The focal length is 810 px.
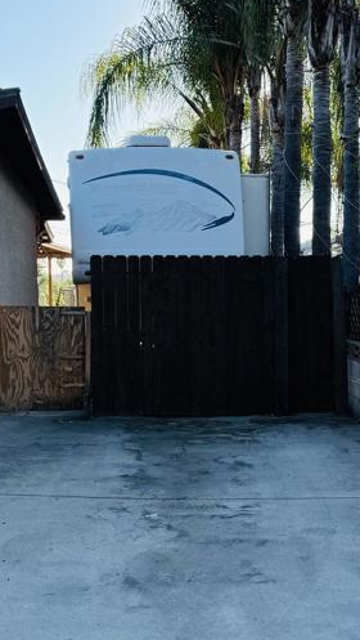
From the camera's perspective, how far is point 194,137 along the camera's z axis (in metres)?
26.1

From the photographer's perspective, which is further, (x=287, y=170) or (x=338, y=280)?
(x=287, y=170)

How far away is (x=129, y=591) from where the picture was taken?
167 inches

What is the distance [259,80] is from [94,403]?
10.6 meters

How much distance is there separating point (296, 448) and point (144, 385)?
2.79 meters

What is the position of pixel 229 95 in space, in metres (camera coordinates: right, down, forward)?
(1.19, -5.38, 19.98)

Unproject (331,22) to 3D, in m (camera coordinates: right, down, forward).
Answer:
(2.37, -4.64, 13.07)

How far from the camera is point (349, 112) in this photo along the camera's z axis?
42.0ft

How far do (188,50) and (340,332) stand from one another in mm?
10529

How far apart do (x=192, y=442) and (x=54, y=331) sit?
10.2 feet

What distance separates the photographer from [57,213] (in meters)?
16.1

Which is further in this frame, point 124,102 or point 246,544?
point 124,102

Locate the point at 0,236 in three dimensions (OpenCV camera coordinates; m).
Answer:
(-2.72, -1.25, 12.33)

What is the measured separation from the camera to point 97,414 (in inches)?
408

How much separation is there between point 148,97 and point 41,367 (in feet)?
35.4

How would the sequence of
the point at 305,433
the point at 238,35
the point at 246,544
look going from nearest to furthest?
1. the point at 246,544
2. the point at 305,433
3. the point at 238,35

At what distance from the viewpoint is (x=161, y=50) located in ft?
62.1

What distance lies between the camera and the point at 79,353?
10.9m

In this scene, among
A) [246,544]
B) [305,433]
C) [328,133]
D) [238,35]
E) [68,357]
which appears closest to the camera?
[246,544]

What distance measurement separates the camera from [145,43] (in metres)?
18.9

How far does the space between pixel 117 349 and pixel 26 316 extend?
4.83ft

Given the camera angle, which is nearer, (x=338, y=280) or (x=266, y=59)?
(x=338, y=280)

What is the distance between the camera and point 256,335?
10.3 metres
